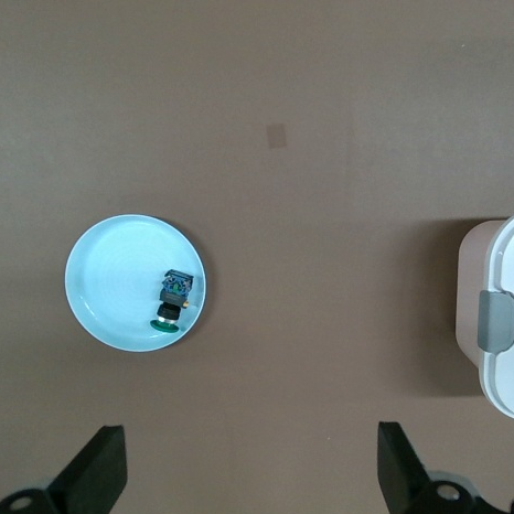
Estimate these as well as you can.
For the light blue plate at pixel [119, 261], the width is 0.183 m.
The light blue plate at pixel [119, 261] has a depth from the camera of 0.573 m.
